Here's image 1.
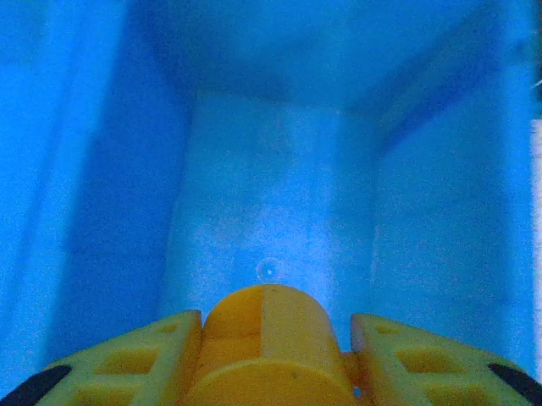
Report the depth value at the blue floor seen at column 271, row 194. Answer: About 8.3in.
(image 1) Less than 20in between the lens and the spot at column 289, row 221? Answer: Yep.
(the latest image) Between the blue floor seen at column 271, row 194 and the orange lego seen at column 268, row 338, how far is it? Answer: About 5.7in.
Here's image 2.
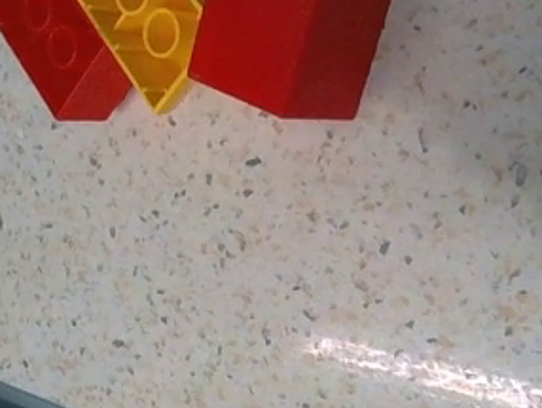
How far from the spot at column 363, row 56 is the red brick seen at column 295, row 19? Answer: About 1.0in.
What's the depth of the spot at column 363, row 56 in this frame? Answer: About 7.3in.
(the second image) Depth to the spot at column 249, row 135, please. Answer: About 8.5in.
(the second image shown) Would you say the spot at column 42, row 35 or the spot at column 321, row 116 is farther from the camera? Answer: The spot at column 42, row 35.
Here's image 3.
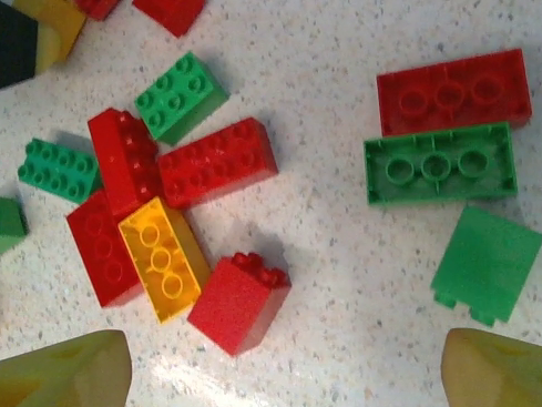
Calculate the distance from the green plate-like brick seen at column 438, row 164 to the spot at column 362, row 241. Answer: About 2.1in.
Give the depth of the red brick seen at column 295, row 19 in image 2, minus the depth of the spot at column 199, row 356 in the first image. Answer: 3.4in.
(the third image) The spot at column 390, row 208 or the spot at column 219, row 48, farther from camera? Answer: The spot at column 219, row 48.
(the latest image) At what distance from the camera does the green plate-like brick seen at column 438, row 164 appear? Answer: About 7.8in.
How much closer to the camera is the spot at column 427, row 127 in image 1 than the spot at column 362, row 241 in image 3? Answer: 2.4in.
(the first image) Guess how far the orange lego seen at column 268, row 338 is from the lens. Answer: About 2.8in.
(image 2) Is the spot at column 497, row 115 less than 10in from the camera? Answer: Yep.
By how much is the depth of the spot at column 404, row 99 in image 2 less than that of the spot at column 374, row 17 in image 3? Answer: 2.0in.
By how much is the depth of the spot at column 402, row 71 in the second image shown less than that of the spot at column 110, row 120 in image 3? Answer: 2.7in.
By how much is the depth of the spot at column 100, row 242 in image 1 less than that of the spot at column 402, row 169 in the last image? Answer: 3.5in.
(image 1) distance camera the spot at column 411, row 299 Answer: About 6.3in.
